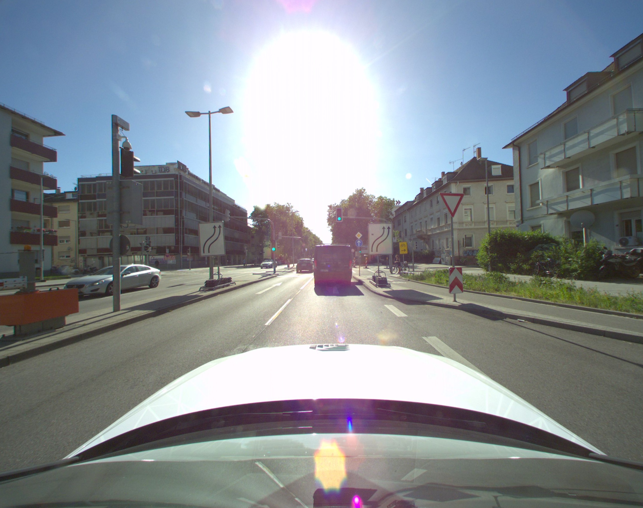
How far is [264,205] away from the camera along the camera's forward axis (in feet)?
247

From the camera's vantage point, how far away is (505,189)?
3293cm

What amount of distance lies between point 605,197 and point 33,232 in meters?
44.9

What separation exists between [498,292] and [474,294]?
2.67 ft

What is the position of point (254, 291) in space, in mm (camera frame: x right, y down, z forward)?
(-3174, 1715, 10721)

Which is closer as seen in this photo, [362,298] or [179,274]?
[362,298]

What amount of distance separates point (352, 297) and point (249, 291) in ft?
15.9

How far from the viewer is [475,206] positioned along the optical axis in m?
33.3

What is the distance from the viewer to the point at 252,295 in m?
9.65

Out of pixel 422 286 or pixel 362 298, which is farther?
pixel 422 286

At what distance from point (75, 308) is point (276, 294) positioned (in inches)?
223

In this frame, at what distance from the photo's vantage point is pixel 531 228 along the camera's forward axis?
20591 mm

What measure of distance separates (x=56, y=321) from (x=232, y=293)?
20.8ft

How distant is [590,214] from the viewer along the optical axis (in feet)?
50.7

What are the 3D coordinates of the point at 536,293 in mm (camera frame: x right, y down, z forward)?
(6907, 1318, 7883)

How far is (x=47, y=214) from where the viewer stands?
22940 millimetres

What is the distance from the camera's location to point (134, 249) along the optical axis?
140ft

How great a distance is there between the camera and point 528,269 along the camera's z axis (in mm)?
14733

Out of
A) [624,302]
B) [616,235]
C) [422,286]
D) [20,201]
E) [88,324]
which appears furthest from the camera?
[20,201]

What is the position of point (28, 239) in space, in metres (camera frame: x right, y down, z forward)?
(-26.49, -1.15, 21.45)

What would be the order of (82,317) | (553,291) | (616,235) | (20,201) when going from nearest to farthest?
(82,317) < (553,291) < (616,235) < (20,201)

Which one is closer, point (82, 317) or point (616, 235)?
point (82, 317)

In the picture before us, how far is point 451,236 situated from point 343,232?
3204 cm
